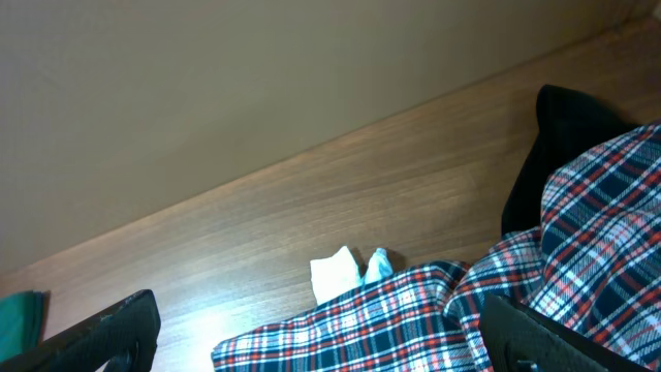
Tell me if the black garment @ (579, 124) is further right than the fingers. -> yes
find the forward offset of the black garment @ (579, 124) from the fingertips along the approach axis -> 32.0 cm
